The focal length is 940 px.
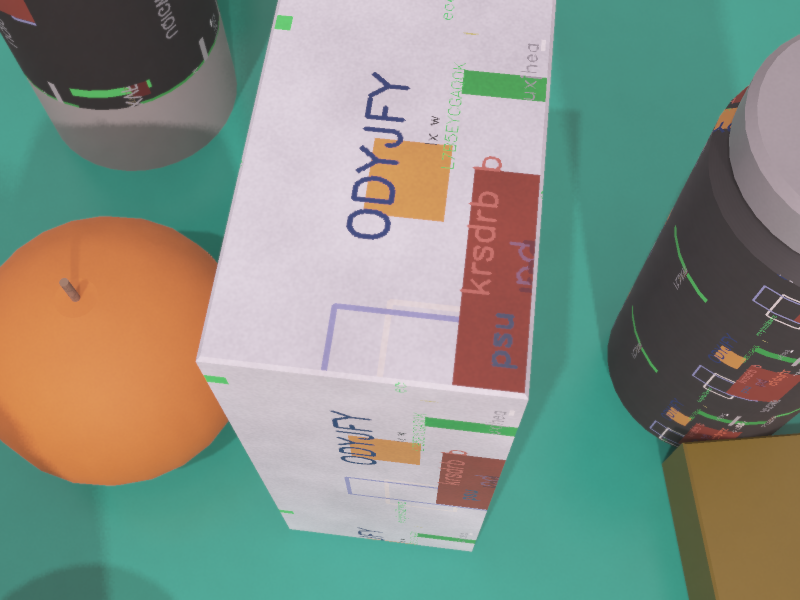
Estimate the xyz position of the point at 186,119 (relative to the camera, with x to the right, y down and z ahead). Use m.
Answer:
(-0.080, -0.068, 0.354)

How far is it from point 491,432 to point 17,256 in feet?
0.537

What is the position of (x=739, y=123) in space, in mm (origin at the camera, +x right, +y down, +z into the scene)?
(75, -39, 208)

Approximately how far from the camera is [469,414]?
0.179 metres

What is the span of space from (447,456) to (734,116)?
0.102 m

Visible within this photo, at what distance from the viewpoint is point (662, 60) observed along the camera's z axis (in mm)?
391

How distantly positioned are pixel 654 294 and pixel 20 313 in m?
0.179

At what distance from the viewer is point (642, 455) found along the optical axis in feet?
1.054

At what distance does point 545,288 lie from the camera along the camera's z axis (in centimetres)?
34.8

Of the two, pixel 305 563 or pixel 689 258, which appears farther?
pixel 305 563

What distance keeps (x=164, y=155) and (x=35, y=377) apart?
133 mm

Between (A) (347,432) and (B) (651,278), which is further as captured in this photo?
(B) (651,278)

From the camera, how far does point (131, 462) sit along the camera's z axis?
0.890ft

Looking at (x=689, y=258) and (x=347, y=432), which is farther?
(x=689, y=258)

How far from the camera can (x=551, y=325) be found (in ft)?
1.121

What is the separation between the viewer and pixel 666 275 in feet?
0.841

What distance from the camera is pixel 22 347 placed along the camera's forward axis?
0.259 m

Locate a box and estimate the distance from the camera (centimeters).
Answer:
[385,262], 17.8 centimeters
